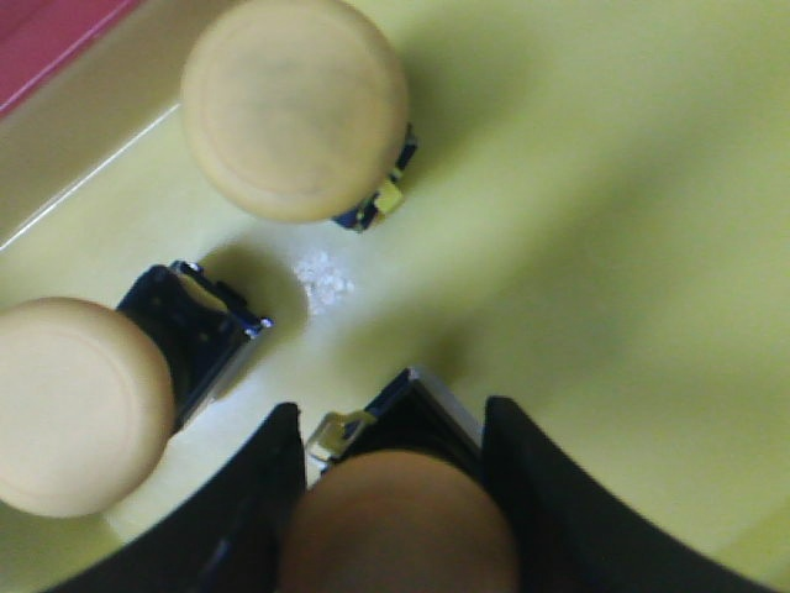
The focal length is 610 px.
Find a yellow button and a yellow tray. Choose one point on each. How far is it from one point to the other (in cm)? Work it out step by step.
Yellow button: pixel (294, 95), depth ~ 10.3 cm
Yellow tray: pixel (580, 262), depth ~ 17.6 cm
Difference in the image plane ~ 7.6 cm
Depth difference = 17.6 - 10.3 = 7.3 cm
Total distance = sqrt(difference in the image plane**2 + depth difference**2) = sqrt(7.6**2 + 7.3**2) = 10.5 cm
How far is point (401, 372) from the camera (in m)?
0.18
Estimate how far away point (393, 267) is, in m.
0.18
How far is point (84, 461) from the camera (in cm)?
10.7
